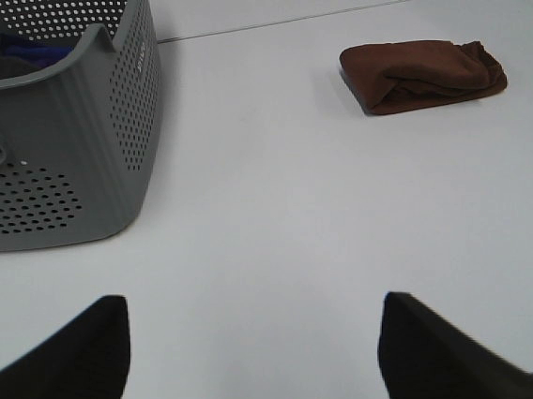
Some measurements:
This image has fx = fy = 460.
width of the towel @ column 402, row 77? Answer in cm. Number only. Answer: 8.3
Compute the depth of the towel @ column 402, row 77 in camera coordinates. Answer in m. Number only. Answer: 0.530
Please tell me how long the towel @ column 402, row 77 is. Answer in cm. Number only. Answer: 17.8
